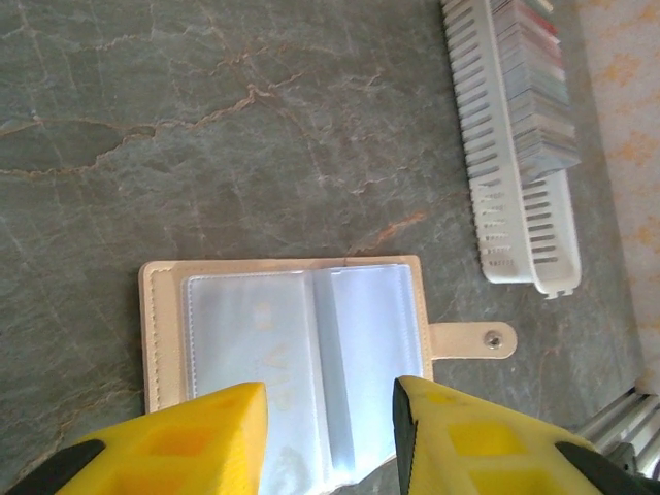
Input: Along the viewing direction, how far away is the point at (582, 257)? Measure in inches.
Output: Maybe 19 inches.
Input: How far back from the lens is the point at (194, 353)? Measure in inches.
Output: I'd estimate 6 inches.
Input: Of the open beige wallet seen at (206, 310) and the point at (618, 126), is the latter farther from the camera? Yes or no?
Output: Yes.
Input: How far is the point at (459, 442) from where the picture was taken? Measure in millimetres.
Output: Maybe 68 millimetres.
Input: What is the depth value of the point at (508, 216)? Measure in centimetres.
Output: I'd say 28 centimetres.
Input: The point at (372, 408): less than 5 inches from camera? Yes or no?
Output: No.
